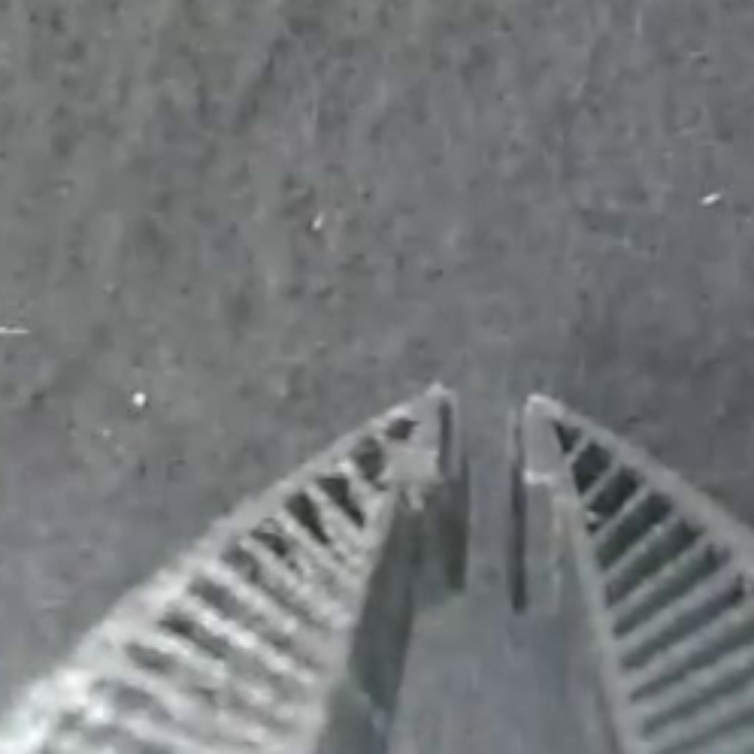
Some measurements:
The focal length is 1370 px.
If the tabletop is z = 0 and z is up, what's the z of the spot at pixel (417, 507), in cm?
1.9 centimetres.
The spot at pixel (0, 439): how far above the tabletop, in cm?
0.0 centimetres.
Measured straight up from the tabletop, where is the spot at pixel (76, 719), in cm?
4.5 centimetres.
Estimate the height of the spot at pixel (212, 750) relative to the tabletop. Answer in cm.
4.6 centimetres.
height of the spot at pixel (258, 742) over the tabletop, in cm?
4.6 centimetres.
